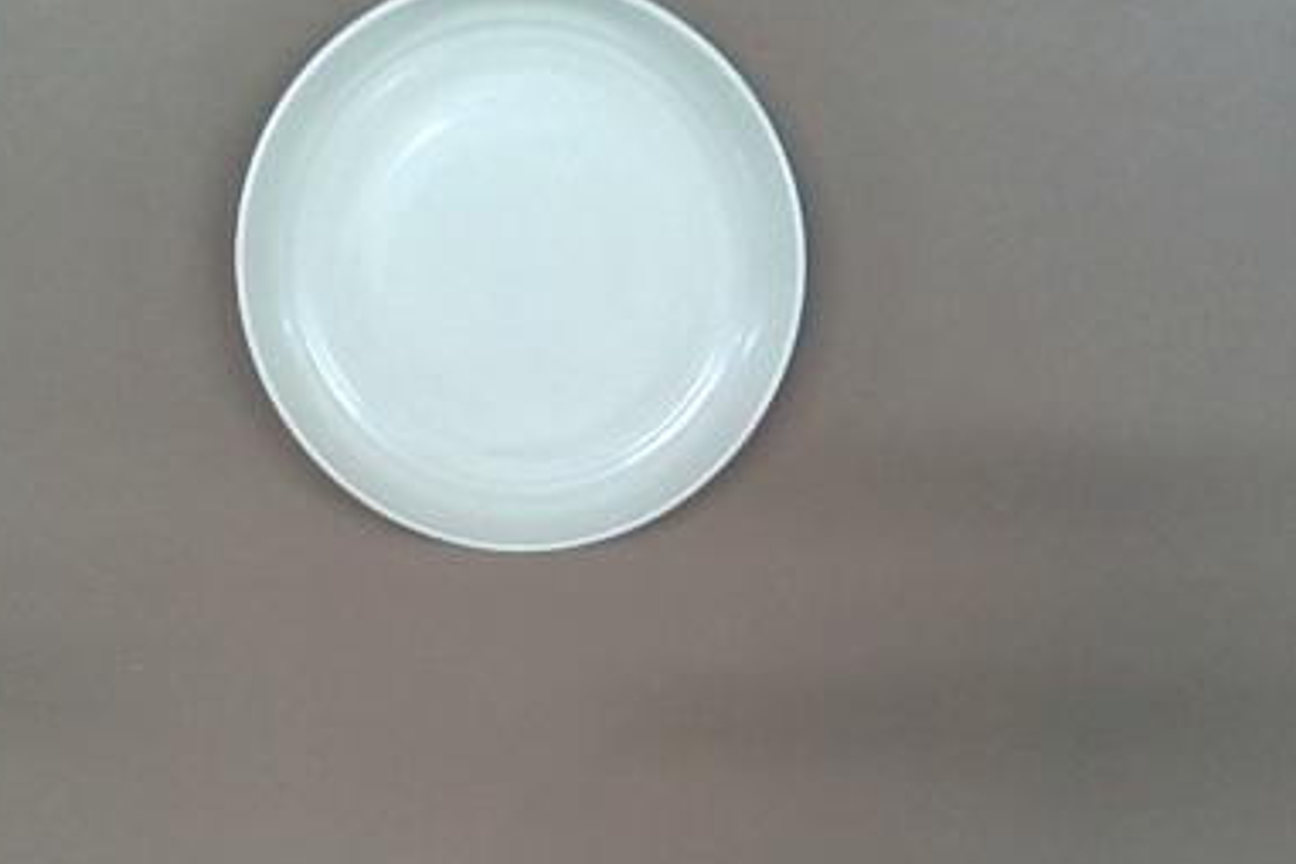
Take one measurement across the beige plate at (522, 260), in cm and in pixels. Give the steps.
Physical size ≈ 19.8 cm
Edge pixels: (236, 261), (804, 261)
Apparent size = 804 - 236 = 568 px
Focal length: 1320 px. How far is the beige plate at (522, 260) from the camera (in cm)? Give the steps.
Distance from the camera = focal length · physical size / apparent size = 1320 · 19.8 / 568 = 46.0 cm
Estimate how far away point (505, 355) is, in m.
0.48
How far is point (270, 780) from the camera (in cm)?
54.8
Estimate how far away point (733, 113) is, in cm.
44.7
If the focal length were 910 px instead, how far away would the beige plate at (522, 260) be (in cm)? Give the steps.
Distance from the camera = focal length · physical size / apparent size = 910 · 19.8 / 568 = 31.7 cm
